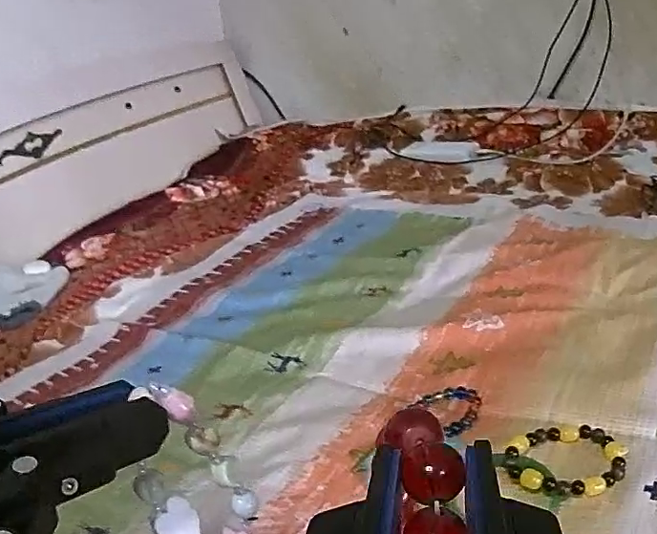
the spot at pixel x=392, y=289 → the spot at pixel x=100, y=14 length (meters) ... 0.966
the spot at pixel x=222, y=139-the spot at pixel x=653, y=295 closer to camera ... spot at pixel x=653, y=295
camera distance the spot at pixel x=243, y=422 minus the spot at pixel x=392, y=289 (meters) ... -0.181
